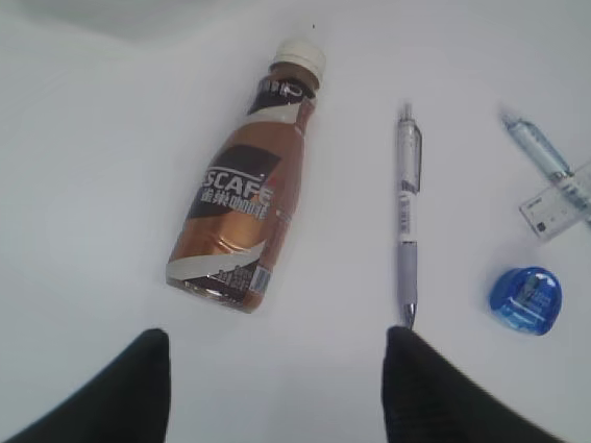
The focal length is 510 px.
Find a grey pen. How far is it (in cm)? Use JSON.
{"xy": [405, 220], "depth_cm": 32.9}
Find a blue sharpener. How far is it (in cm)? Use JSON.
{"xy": [525, 299], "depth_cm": 32.1}
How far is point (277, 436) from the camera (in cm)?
31.2
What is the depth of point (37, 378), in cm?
30.4
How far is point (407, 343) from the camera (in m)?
0.11
